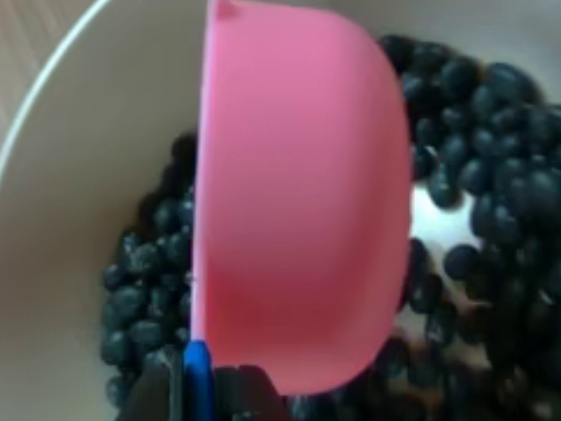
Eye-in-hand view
Q: Along whichever side is longest, how long is the pink scoop?
A) 6 centimetres
B) 11 centimetres
A: A)
